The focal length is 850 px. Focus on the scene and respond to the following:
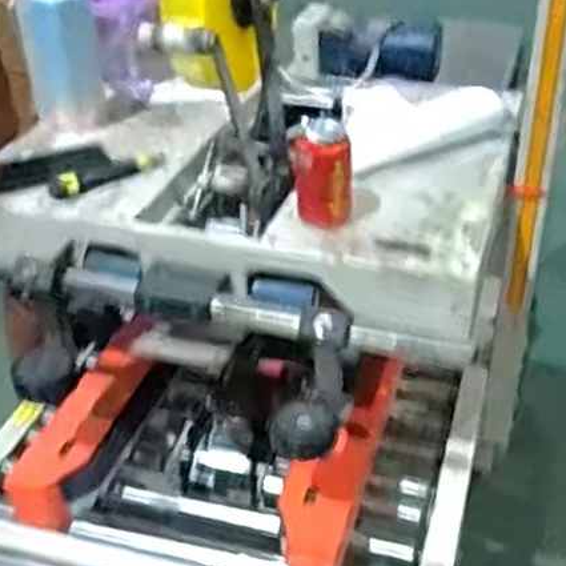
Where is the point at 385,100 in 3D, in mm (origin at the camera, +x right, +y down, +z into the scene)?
(154, -273, 1283)

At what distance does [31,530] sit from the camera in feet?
3.750

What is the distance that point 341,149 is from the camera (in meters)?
0.974

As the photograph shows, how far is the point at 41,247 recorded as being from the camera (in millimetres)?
1096

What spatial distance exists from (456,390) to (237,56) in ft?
2.041

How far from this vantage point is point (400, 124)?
1.238m

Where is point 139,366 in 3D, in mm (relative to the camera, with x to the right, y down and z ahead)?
(-205, 120, 1231)

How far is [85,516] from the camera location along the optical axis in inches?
45.98

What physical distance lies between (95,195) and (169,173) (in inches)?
3.98

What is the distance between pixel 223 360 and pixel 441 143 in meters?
0.453

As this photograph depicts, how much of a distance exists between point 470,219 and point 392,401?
411 millimetres

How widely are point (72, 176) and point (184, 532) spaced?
1.671ft

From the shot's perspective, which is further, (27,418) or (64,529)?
(27,418)

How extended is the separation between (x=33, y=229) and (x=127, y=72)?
1.299 ft

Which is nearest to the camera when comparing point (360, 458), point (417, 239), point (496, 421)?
point (417, 239)

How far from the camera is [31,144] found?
125.7 centimetres

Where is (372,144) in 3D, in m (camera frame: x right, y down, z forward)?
(0.129, -0.199, 1.230)

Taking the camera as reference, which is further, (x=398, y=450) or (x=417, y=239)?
(x=398, y=450)

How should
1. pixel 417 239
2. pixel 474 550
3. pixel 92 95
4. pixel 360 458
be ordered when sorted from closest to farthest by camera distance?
1. pixel 417 239
2. pixel 360 458
3. pixel 92 95
4. pixel 474 550

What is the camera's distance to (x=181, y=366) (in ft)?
4.178

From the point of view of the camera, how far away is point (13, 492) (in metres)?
1.127

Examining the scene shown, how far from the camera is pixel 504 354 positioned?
4.468ft

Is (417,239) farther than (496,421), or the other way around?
(496,421)
